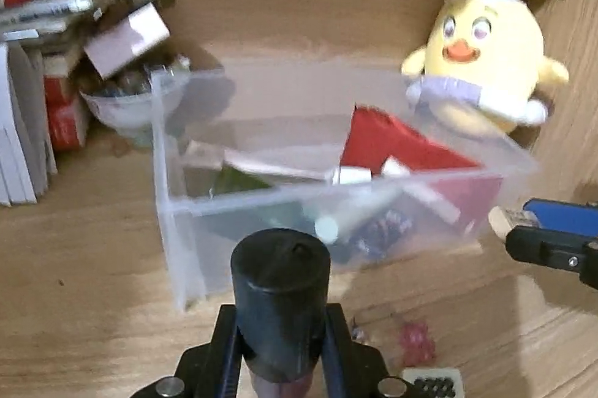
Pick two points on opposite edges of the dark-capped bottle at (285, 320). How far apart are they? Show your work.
Real size ≈ 2.4 cm
Endpoints: (235, 320), (325, 320)
Size in the image = 325 - 235 = 90 px
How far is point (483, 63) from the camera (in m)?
0.330
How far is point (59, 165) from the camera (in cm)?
29.7
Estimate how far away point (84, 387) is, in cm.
16.3
